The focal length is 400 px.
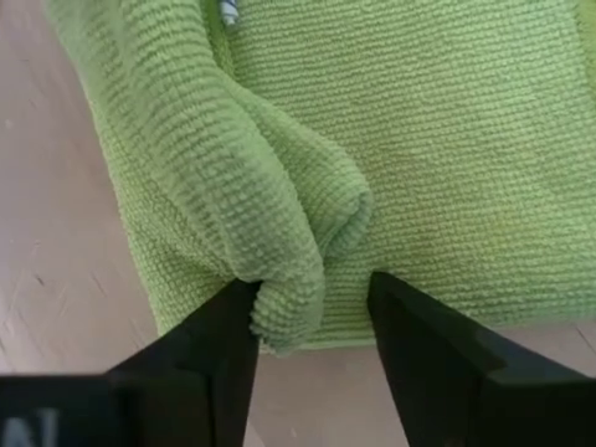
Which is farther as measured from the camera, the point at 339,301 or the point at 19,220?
the point at 19,220

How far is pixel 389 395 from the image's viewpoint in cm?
11.5

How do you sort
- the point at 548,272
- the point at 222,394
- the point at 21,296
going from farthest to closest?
the point at 21,296
the point at 548,272
the point at 222,394

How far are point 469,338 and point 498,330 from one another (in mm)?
50

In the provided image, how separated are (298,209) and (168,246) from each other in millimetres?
35

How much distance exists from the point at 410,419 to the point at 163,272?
0.221 feet

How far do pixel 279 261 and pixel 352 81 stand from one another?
5.6 centimetres

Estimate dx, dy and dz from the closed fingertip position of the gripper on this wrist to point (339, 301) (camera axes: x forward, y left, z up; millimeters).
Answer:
(0, -4, -2)

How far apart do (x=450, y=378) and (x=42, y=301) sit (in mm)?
128

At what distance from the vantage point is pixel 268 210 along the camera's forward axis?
88 millimetres

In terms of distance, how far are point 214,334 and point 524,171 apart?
8.9 centimetres

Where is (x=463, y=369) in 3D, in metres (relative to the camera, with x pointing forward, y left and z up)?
(0.062, -0.025, -0.022)

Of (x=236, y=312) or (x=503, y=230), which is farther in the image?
(x=503, y=230)

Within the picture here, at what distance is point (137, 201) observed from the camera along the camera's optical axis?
3.96 inches

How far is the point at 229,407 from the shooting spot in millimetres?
65

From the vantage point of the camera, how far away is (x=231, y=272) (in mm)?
97

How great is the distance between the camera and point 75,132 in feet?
0.423

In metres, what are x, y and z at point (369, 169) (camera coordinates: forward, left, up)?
(0.110, -0.019, 0.015)

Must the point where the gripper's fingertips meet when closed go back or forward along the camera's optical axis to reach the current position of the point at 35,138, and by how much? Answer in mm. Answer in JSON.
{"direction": "forward", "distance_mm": 22}

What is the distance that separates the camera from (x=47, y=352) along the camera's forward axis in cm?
13.1

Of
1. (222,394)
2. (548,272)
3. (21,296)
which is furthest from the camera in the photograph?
(21,296)

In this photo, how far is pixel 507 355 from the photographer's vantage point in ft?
0.205

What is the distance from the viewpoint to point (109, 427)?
1.38 inches

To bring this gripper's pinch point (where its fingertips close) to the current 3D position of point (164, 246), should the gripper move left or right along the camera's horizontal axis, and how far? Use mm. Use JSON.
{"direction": "left", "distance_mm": 42}

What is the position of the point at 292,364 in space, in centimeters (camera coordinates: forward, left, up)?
(11.9, 0.2, -4.2)

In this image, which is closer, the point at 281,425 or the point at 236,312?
the point at 236,312

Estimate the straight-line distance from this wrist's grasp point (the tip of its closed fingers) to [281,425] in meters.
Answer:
0.044
